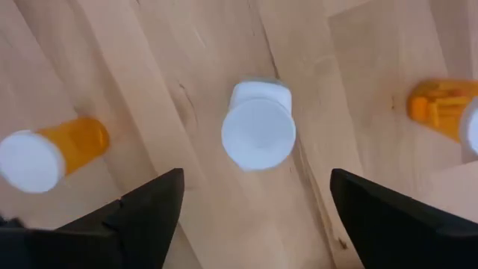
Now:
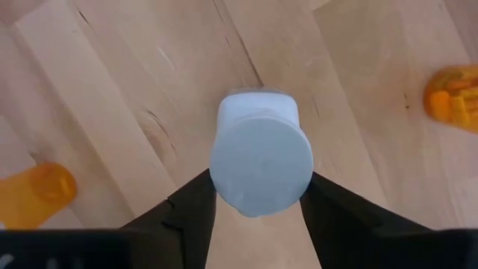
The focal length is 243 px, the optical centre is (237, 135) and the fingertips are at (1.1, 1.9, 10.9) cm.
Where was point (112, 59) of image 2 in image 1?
[154, 35]
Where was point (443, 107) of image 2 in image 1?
[420, 110]
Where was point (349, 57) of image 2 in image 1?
[352, 59]
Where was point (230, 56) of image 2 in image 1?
[254, 46]
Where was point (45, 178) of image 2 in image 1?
[86, 129]
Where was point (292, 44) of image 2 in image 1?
[307, 43]
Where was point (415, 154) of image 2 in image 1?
[394, 147]
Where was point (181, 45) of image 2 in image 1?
[215, 31]
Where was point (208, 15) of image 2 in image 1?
[241, 9]
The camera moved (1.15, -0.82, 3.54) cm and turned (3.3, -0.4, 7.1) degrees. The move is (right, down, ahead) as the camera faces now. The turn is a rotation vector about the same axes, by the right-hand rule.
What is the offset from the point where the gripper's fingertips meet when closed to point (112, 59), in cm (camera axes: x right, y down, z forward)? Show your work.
Match in image 1: (154, 35)
Lens distortion: small
With the camera's turn undone = (154, 35) rotated by (-3.3, 0.4, -7.1) degrees = (147, 62)
Shift in x = 147 - 112 = 35 px
Pixels from centre = 147 - 237 = -90 px
Depth = (focal length * move right - pixels from centre * move ahead) / shift = (243 * 1.15 - (-90) * 3.54) / 35 = (279.45 - (-318.6)) / 35 = 598.05 / 35 = 17.1 cm
Right of the camera = (x - centre x) * depth / focal length = (112 - 237) * 17.1 / 243 = -8.8 cm
Down from the camera = (y - centre y) * depth / focal length = (59 - 135) * 17.1 / 243 = -5.3 cm
From the fingertips = (right, down, depth) - fingertips = (-8.8, -5.3, 17.1) - (1.1, 1.9, 10.9) = (-9.9, -7.2, 6.2) cm
Is that point where the fingertips would close? no
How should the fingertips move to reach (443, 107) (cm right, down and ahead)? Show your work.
Match in image 1: (420, 110)
Lens distortion: small
With the camera's turn undone = (420, 110) rotated by (-3.3, 0.4, -7.1) degrees = (418, 101)
Shift in x = 418 - 443 = -25 px
Pixels from centre = 418 - 237 = 181 px
Depth = (focal length * move right - pixels from centre * move ahead) / shift = (243 * 1.15 - 181 * 3.54) / (-25) = (279.45 - 640.74) / (-25) = -361.29 / (-25) = 14.5 cm
Right of the camera ~ 12.5 cm
Down from the camera ~ -1.7 cm
From the fingertips = (right, down, depth) - fingertips = (12.5, -1.7, 14.5) - (1.1, 1.9, 10.9) = (11.4, -3.6, 3.6) cm
Is that point where the fingertips would close? no
